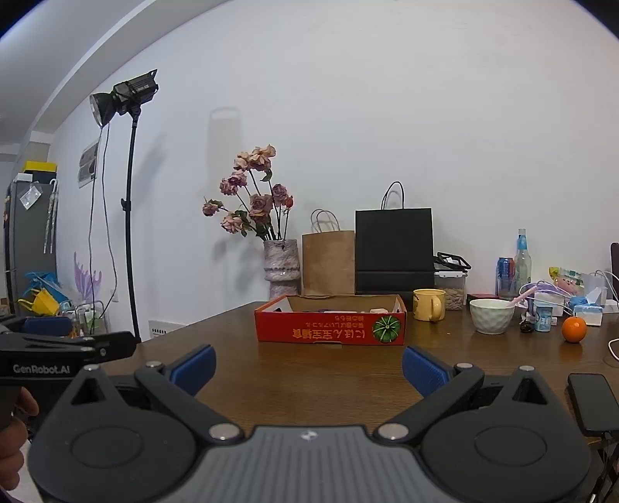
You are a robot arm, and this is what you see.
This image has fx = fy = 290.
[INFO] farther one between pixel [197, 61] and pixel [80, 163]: pixel [80, 163]
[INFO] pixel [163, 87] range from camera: 130 cm
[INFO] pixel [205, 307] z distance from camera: 131 cm
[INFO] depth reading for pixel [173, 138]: 129 cm
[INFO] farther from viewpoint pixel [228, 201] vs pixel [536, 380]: pixel [228, 201]
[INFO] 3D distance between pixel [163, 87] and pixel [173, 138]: 44 cm
